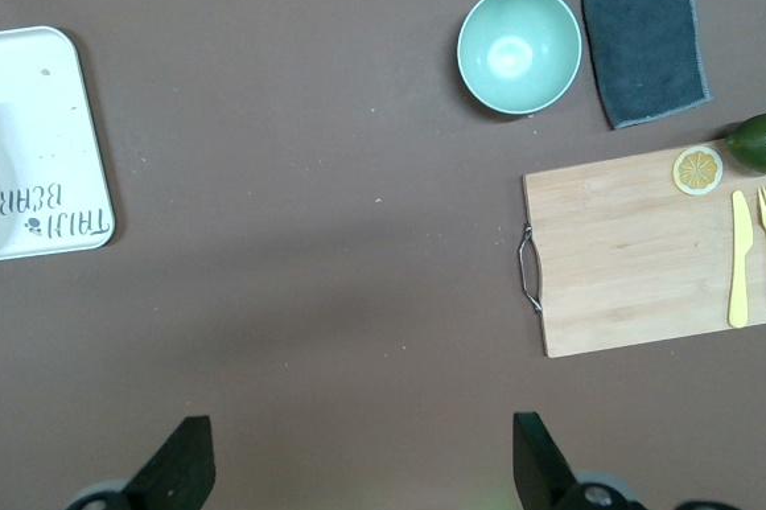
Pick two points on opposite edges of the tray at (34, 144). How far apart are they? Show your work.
Actual size ≈ 26.7 cm
Edges: (17, 30), (45, 252)
Apparent size = √((45 − 17)² + (252 − 30)²) = 224 px
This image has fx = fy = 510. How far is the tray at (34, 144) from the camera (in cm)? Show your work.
Depth = focal length × actual size / apparent size = 510 × 26.7 / 224 = 60.8 cm
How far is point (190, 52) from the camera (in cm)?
60.2
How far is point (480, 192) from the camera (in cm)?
62.7
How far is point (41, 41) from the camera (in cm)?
59.8
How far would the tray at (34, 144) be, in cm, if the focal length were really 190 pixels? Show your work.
Depth = focal length × actual size / apparent size = 190 × 26.7 / 224 = 22.6 cm
